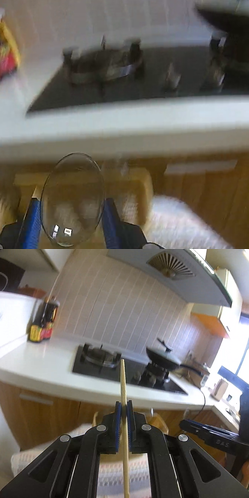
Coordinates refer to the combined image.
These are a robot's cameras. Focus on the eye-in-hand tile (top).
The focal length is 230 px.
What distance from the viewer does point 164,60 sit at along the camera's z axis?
2.038ft

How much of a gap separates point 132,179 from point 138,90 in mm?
280

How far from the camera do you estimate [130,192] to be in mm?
234

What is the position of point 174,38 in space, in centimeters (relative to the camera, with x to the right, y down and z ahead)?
(19.8, -32.3, 81.0)

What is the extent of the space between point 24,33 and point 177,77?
691mm

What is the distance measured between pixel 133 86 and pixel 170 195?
0.804ft

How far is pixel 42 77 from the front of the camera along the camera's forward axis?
66.7 centimetres

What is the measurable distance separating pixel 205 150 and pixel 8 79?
27.08 inches

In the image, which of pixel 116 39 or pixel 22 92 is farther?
pixel 116 39

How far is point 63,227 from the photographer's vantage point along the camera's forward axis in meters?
0.112

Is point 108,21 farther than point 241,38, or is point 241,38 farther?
point 108,21

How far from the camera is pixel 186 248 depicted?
28.8 cm

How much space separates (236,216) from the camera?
0.508 meters

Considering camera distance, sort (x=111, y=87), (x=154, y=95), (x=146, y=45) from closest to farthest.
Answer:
(x=154, y=95), (x=111, y=87), (x=146, y=45)

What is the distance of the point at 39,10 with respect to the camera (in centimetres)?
78.7

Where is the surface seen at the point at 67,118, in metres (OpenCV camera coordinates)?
(-0.106, -0.011, 0.425)

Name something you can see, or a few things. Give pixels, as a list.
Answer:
- clear plastic spoon [72,204]

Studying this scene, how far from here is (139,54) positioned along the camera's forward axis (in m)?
0.620
